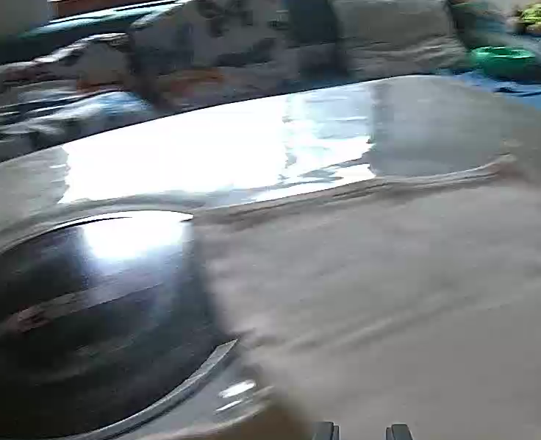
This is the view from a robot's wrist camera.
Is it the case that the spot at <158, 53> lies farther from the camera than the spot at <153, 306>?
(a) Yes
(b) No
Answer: a
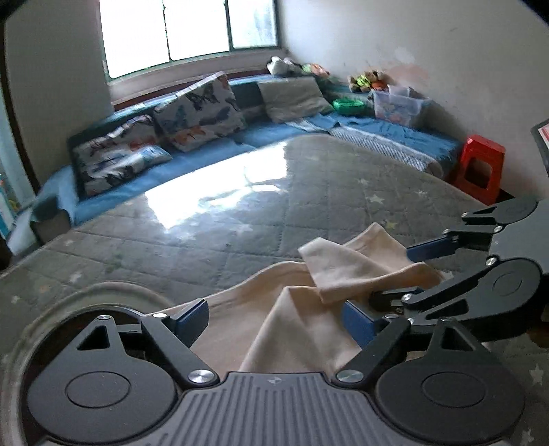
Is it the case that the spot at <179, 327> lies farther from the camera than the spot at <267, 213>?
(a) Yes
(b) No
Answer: b
